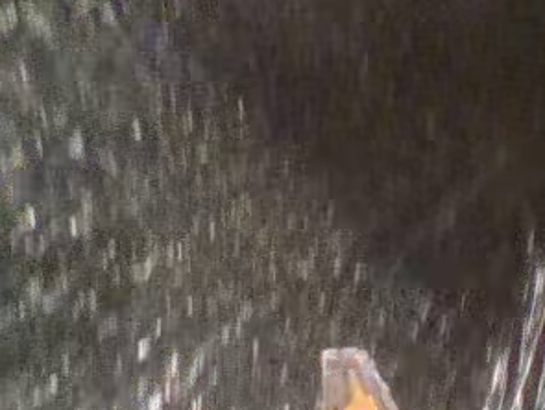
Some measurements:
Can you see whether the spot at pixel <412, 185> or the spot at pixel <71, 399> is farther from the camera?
the spot at pixel <412, 185>
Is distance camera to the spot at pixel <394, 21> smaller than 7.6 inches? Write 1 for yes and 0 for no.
0
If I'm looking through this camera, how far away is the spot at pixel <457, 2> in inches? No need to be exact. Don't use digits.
eleven inches
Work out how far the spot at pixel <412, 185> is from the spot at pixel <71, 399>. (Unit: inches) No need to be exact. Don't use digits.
four inches
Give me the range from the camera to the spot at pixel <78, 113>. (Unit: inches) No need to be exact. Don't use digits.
nine inches
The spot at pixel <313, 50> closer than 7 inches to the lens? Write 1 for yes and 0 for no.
0
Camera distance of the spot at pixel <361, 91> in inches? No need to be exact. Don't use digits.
eleven inches
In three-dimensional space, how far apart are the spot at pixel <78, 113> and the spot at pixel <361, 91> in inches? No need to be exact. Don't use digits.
three inches
